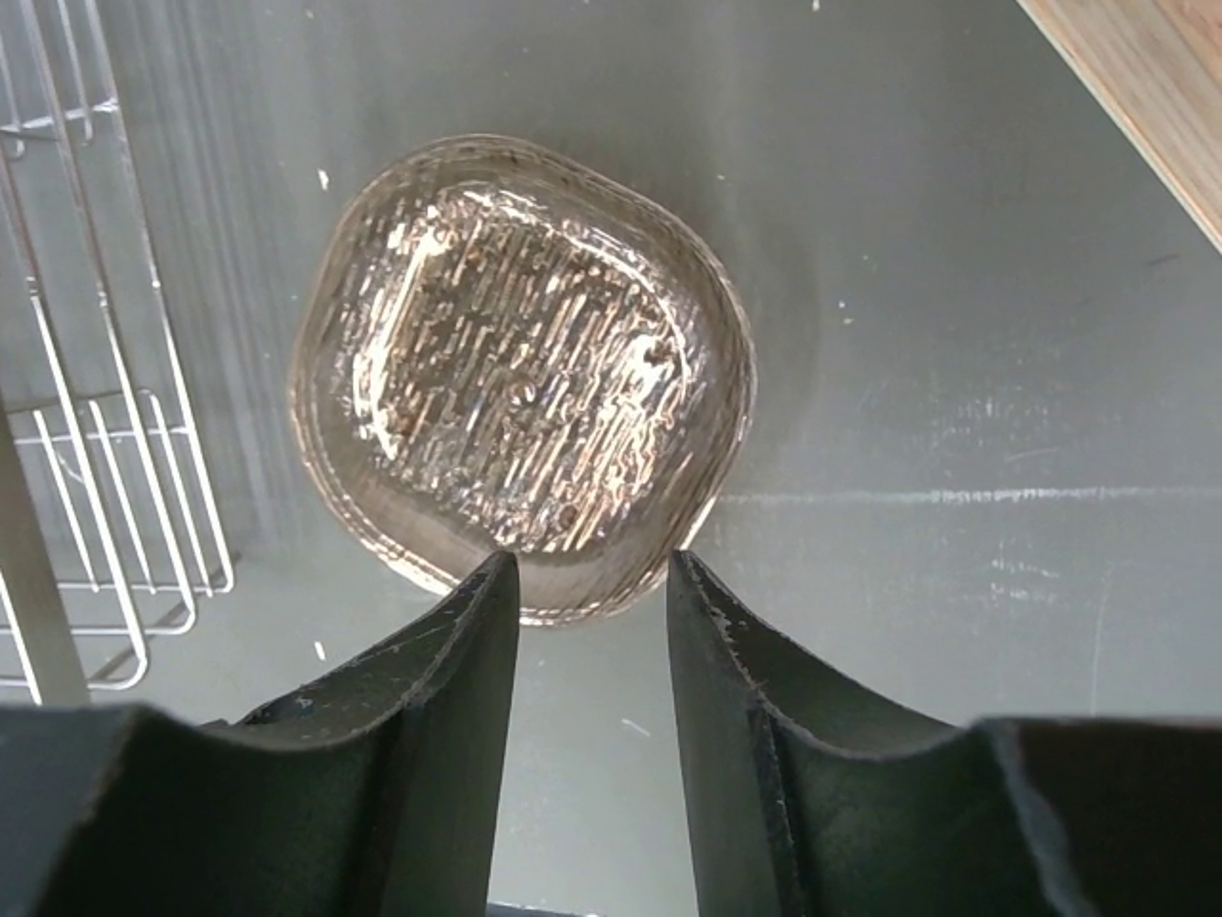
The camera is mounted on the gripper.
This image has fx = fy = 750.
Operator: Where, right or left, would the dish rack located at <104, 428> be in a left-right mirrored copy of the picture?
Robot: right
Operator: Is the dish rack located at <104, 428> neither right of the centre nor in the exact middle of the photo?
Robot: yes
